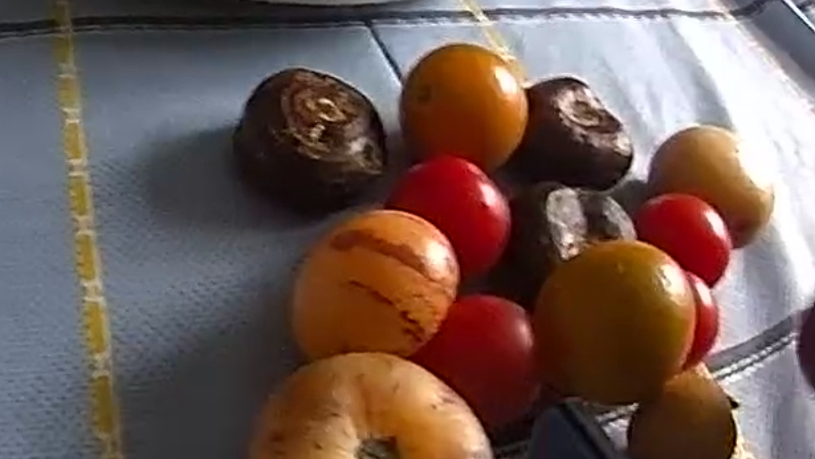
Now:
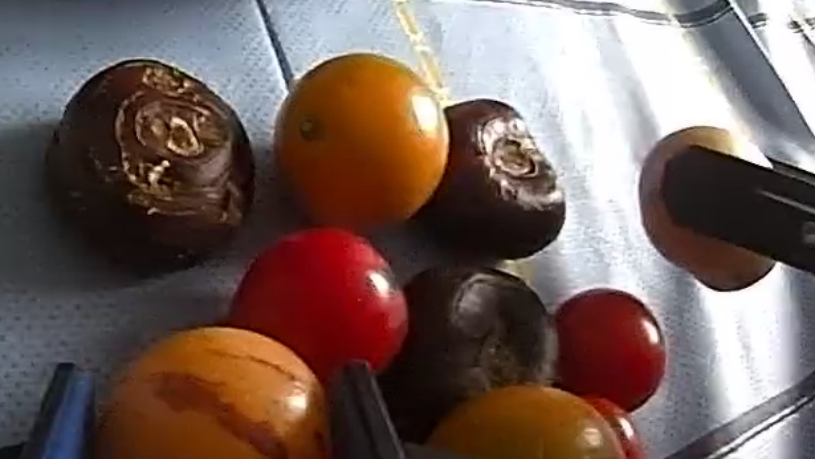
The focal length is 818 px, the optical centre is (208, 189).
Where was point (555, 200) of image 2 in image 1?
[624, 145]
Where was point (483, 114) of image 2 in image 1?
[558, 87]
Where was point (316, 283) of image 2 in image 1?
[439, 191]
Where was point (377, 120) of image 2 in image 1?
[471, 82]
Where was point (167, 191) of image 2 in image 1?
[324, 145]
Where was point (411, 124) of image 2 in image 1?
[498, 86]
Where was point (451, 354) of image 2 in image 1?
[547, 239]
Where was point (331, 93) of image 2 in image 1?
[436, 69]
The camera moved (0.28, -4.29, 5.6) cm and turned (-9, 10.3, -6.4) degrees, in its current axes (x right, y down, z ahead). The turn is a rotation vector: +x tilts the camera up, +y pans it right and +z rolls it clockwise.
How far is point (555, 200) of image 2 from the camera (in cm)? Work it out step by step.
Same point in image 1: (624, 145)
Lens distortion: too large to triangulate
Depth by eye ~ 18.9 cm
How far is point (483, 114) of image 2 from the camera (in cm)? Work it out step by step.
Same point in image 1: (558, 87)
Lens distortion: too large to triangulate
Depth by eye ~ 19.4 cm
